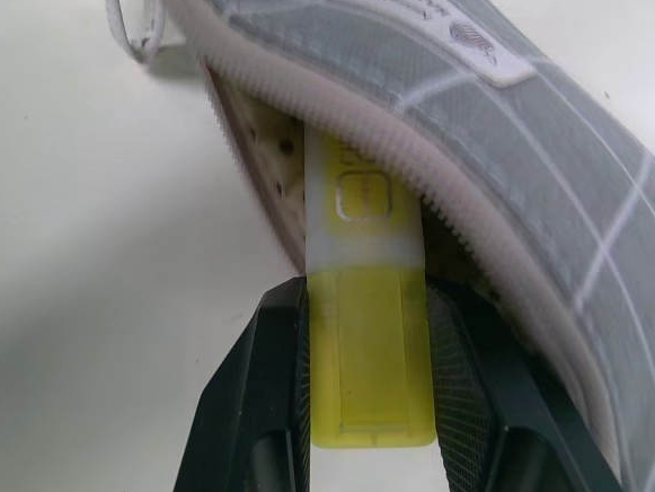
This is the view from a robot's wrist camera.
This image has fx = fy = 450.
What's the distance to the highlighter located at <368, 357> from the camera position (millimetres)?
~84 millimetres.
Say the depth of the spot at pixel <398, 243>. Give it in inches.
~3.5 inches.
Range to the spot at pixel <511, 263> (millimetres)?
~71 millimetres.
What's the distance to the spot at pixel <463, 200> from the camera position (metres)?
~0.070 metres.
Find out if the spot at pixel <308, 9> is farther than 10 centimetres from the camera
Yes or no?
No.
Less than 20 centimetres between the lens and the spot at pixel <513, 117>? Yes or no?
Yes.
